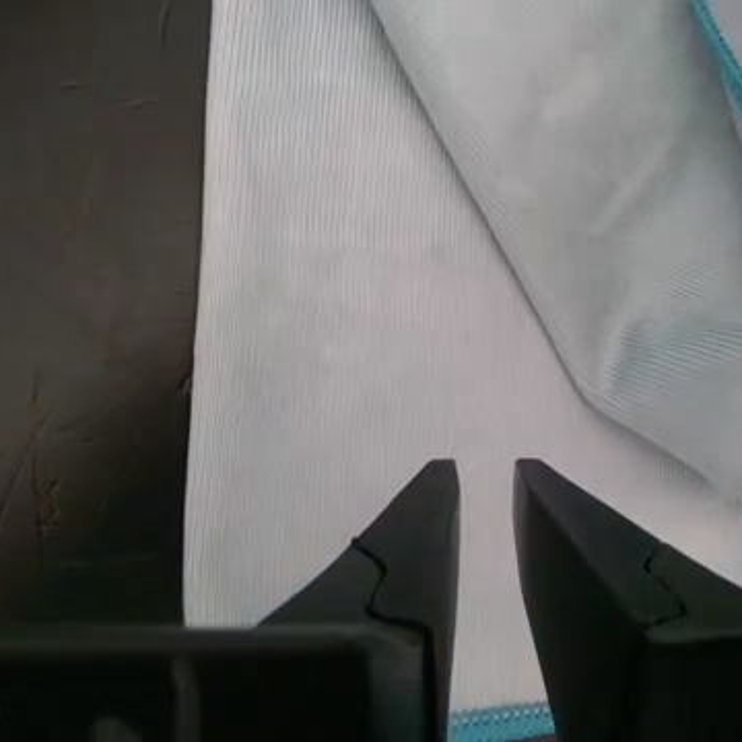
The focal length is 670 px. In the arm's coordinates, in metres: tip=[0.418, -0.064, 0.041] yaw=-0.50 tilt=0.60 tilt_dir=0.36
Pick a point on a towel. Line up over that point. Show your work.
Towel: at (380, 413)
Going straight down, the gripper lands at: (395, 480)
Gap right in the picture ~ -0.004 m
Gap up in the picture ~ 0.015 m
Picture right, in the arm's axes = (cos(yaw), sin(yaw)) = (cos(-0.50), sin(-0.50)) = (0.878, -0.479)
Picture up, in the arm's axes = (-sin(yaw), cos(yaw)) = (0.479, 0.878)
Move = gap right * picture right + gap up * picture up = -0.004 * (0.878, -0.479) + 0.015 * (0.479, 0.878) = (0.004, 0.015) m
Goal = tip + move = (0.418, -0.064) + (0.004, 0.015) = (0.422, -0.049) m
Length of the move = sqrt(0.004**2 + 0.015**2) = 0.016 m
Lined up before moving (within 0.02 m)? 0.016 < 0.02, so yes
